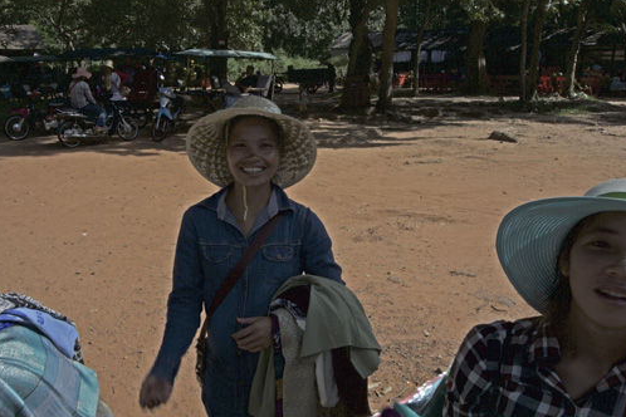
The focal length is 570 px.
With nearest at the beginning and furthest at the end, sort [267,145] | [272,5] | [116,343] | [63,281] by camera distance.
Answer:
[267,145], [116,343], [63,281], [272,5]

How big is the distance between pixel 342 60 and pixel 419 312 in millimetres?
40847

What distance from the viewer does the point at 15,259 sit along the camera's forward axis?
5.52 m

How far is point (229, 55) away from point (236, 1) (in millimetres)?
8231

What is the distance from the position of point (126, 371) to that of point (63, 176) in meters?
6.86

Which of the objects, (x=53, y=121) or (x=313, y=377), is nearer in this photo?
(x=313, y=377)

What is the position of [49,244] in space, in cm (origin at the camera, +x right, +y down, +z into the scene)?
(-291, 40, 603)

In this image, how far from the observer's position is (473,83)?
96.7 feet

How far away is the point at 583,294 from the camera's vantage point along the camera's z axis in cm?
143

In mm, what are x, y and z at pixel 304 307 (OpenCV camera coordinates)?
(-28, 306, 1780)

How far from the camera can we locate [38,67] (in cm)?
2888

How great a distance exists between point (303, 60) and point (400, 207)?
4371 cm

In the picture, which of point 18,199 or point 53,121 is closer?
point 18,199

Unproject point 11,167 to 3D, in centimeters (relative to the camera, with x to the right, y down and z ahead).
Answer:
(-570, -77, 1026)

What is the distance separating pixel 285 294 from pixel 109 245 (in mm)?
4733

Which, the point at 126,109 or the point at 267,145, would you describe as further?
the point at 126,109

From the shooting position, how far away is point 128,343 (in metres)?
4.02

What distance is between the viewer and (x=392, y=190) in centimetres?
882

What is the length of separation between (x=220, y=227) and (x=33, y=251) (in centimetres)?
463

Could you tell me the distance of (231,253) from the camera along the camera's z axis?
196 cm

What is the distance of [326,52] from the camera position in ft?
160

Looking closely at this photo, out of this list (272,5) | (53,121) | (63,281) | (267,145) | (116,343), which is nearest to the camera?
(267,145)

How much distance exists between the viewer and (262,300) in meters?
1.92
